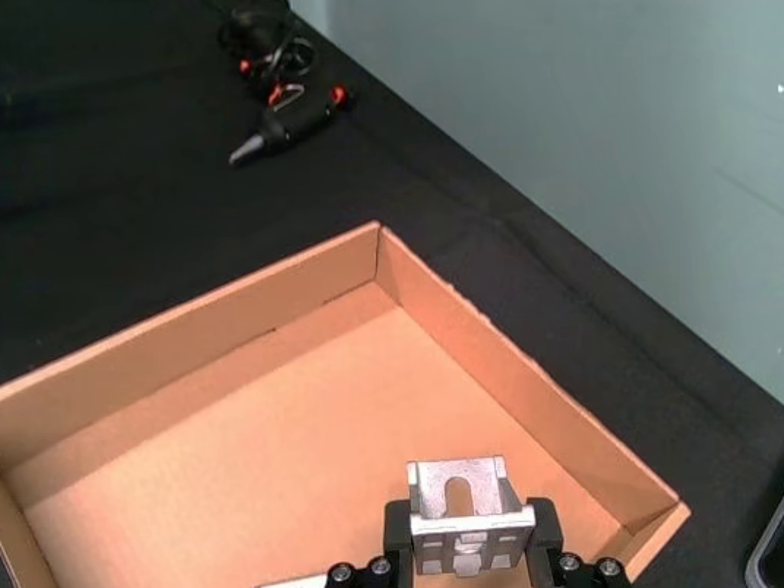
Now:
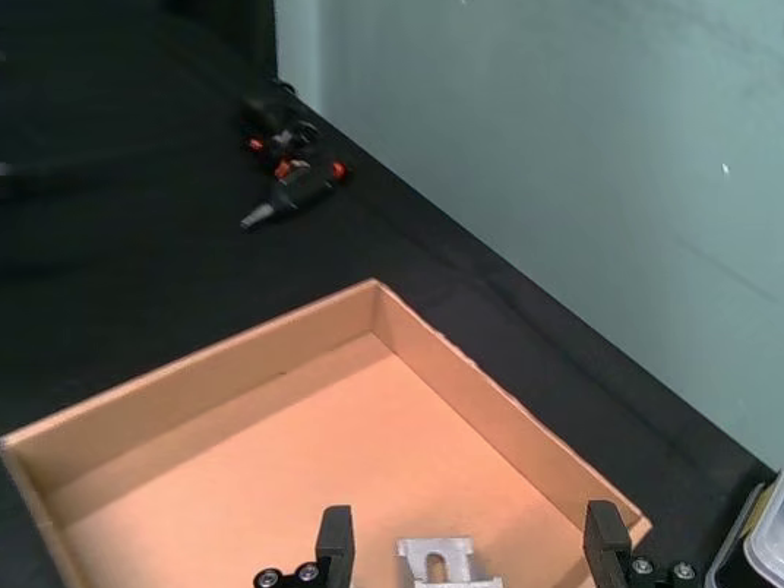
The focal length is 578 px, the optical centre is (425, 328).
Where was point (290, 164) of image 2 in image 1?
[284, 89]
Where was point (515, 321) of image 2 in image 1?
[536, 267]
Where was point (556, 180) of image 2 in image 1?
[582, 106]
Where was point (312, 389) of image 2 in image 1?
[306, 348]
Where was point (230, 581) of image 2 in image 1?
[211, 569]
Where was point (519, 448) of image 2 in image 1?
[539, 416]
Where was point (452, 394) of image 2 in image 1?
[464, 353]
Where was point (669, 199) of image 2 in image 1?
[709, 127]
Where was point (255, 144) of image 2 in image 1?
[244, 65]
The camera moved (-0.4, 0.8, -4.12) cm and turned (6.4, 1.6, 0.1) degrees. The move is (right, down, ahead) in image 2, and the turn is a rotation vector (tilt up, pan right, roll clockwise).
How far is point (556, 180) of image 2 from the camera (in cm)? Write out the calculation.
Same point in image 1: (582, 106)
Lens distortion: small
With the camera's turn undone = (582, 106) rotated by (-6.4, -1.6, -0.1) degrees = (559, 178)
Parallax in x = 559 - 556 = 3 px, too small to triangulate
Estimated depth: about 72.8 cm
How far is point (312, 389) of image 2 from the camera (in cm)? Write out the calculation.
Same point in image 1: (306, 348)
Lens distortion: small
With the camera's turn undone = (306, 348) rotated by (-6.4, -1.6, -0.1) degrees = (288, 414)
Parallax in y = 414 - 389 = 25 px
Pixels from centre = 414 - 328 = 86 px
Depth = (focal length * move down - pixels from centre * move ahead) / parallax = (578 * 0.8 - 86 * (-4.12)) / 25 = (462.4 - (-354.32)) / 25 = 816.72 / 25 = 32.7 cm
